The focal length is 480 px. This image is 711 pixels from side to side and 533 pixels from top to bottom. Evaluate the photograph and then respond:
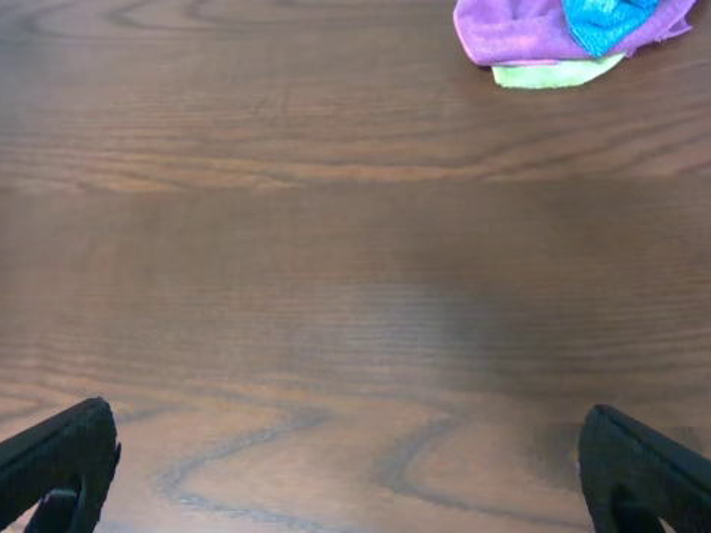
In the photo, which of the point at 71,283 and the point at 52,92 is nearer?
the point at 71,283

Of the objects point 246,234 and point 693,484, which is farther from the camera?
point 246,234

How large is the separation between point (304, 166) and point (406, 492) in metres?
0.254

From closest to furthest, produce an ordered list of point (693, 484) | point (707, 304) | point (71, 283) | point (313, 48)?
point (693, 484)
point (707, 304)
point (71, 283)
point (313, 48)

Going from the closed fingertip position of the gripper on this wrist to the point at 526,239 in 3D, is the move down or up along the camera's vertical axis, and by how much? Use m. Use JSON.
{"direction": "up", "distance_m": 0.054}

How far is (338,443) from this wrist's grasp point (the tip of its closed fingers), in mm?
214

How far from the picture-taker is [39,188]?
419 millimetres

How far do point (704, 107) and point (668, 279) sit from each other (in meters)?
0.161

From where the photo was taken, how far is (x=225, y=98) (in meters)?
0.444

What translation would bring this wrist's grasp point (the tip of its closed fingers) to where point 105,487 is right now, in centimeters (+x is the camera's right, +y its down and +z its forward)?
(-4.6, 0.9, -0.2)

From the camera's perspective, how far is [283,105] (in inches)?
16.99

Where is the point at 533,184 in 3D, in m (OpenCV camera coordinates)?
(0.134, -0.062, 0.365)

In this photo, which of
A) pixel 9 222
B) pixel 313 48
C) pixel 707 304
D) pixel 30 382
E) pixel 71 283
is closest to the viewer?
pixel 707 304

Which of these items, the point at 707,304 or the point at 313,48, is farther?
the point at 313,48

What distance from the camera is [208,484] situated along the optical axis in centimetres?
29.2

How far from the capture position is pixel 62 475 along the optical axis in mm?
79

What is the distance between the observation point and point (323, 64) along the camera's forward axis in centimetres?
45.0

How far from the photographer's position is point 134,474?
11.76 inches

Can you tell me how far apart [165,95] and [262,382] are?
304mm

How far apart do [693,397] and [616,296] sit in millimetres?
72

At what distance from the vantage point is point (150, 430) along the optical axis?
0.311 meters

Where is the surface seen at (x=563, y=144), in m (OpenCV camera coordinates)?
(0.163, -0.096, 0.379)

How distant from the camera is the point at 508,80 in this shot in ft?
1.330

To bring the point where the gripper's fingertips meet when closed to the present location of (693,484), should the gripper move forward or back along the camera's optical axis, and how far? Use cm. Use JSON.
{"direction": "back", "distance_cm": 2.8}

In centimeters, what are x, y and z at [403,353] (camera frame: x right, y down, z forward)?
(3.1, 5.7, 31.7)

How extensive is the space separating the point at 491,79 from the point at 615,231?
17.2 centimetres

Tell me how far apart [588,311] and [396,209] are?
5.92 inches
